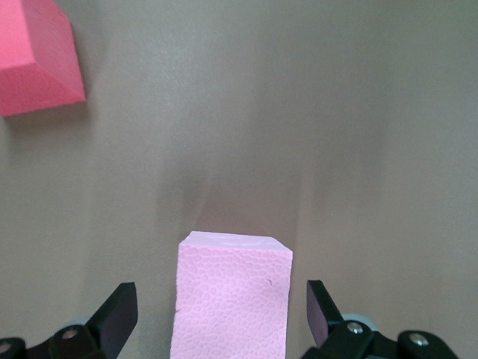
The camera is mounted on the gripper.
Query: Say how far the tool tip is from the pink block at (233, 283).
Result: 1.8 centimetres
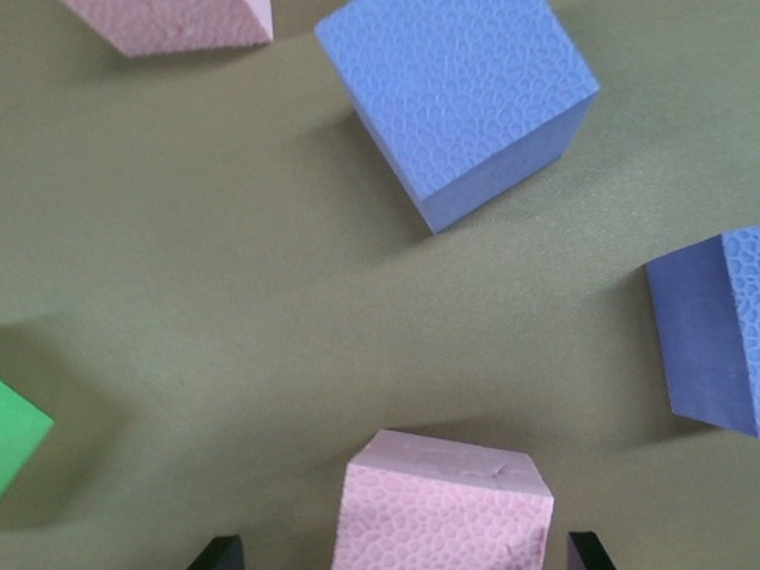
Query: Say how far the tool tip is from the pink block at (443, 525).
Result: 1.6 centimetres
